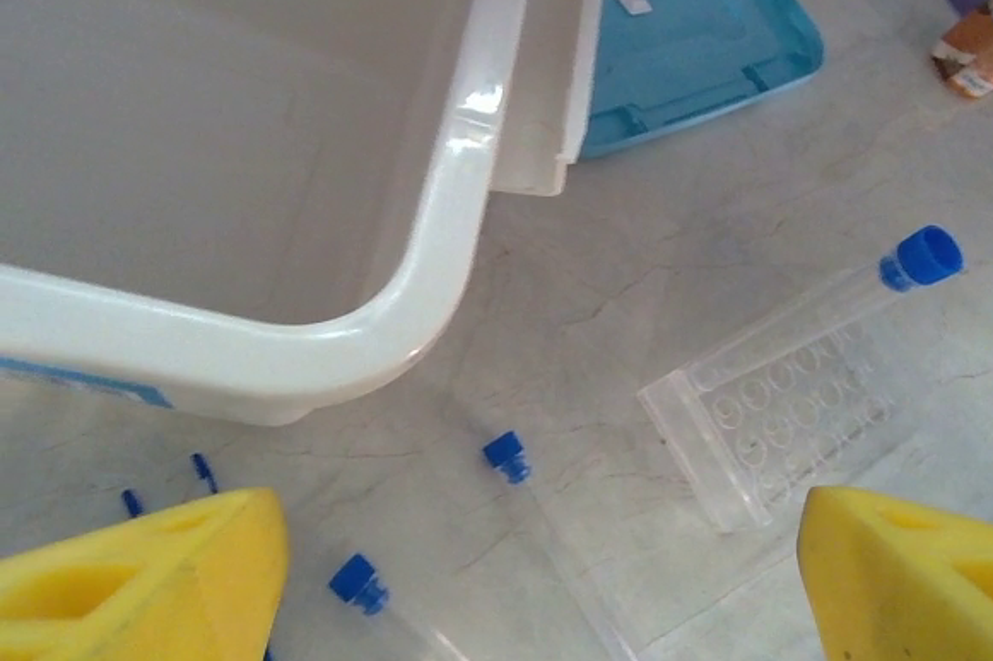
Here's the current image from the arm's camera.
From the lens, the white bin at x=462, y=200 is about 138 mm away.
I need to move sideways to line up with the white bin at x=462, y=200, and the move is 16 mm to the left.
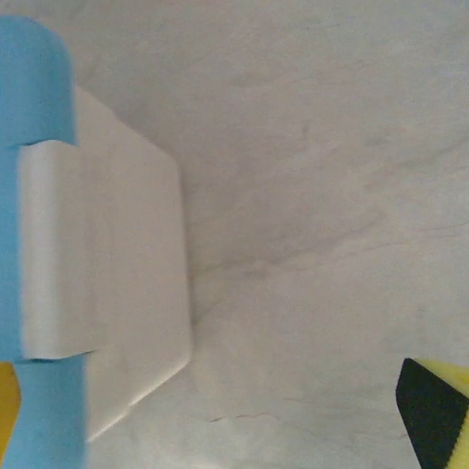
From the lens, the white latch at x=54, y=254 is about 164 mm away.
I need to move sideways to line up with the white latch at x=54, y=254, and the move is 65 mm to the left.
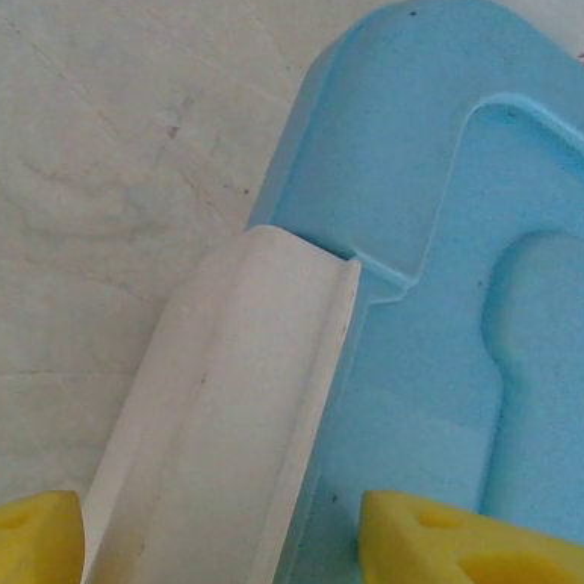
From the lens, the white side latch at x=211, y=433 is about 90 mm away.
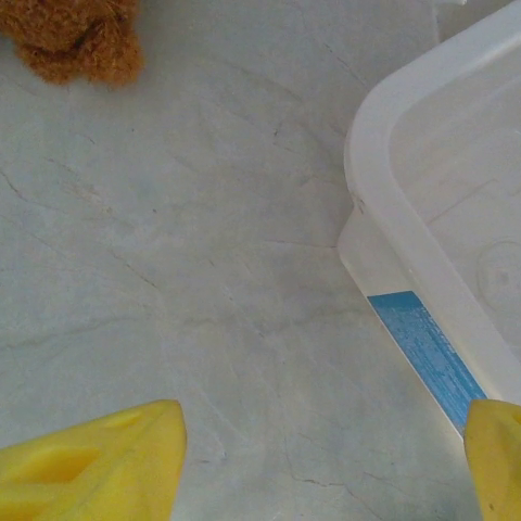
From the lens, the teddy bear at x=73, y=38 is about 253 mm away.
